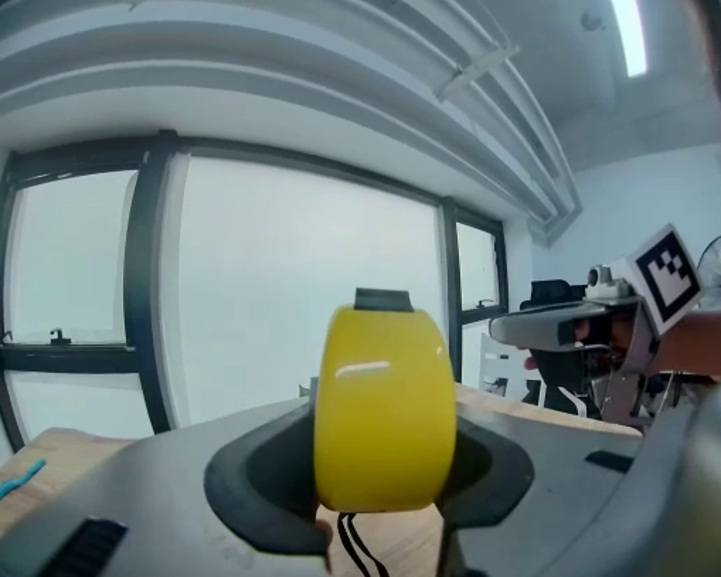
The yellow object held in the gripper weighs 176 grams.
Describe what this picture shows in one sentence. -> A gripper with dark jaws holds a rounded yellow object above a light wooden surface in a white room with large frosted windows, while another device bearing a black-and-white square marker is visible on the right.
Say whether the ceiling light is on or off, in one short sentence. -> The ceiling light is on.
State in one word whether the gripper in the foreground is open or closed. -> Closed
Which one is more distant from the lens: point x=381, y=306 or the point at x=383, y=410? -> point x=381, y=306
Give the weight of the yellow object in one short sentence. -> The yellow object weighs 176 grams.
